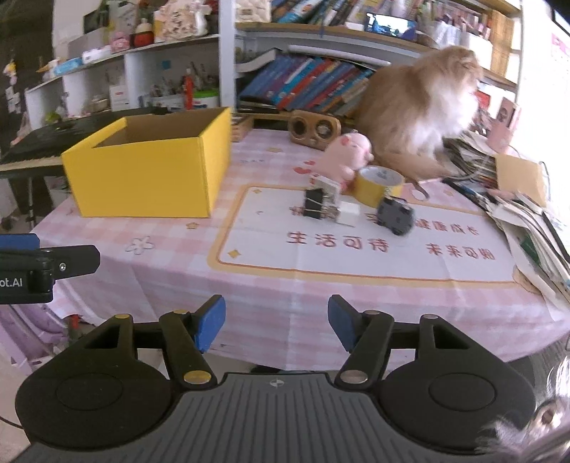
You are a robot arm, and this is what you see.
Along the camera's viewing axis, the open yellow cardboard box at (150, 171) is 313 mm out.
The distance from the camera to the pink pig plush at (347, 153) is 391 mm.
Along the optical axis, the fluffy cat at (424, 110) is offset behind the dark toy car at (395, 216) by 134 mm.
In the real scene, the black binder clip at (315, 207) and the wooden speaker at (314, 128) are separated by 303 mm, point to point.
Measured from the camera, the black binder clip at (315, 207) is 359 mm away.
